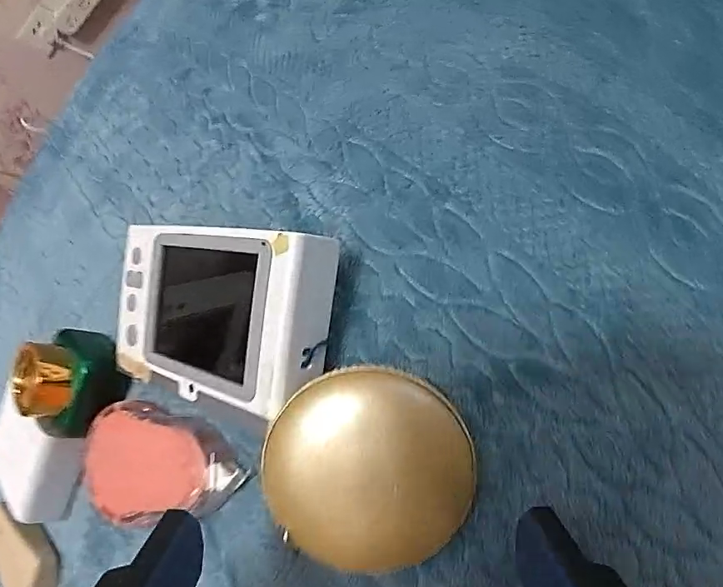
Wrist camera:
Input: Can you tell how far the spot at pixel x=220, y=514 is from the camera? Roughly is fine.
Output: 16 cm.
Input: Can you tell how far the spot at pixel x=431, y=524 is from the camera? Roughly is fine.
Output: 11 cm.
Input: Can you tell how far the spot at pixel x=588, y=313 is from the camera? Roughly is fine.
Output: 12 cm.
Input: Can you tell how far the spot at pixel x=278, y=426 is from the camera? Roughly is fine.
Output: 12 cm.
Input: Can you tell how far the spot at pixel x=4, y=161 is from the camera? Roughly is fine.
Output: 89 cm.
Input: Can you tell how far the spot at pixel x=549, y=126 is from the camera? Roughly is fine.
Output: 14 cm.
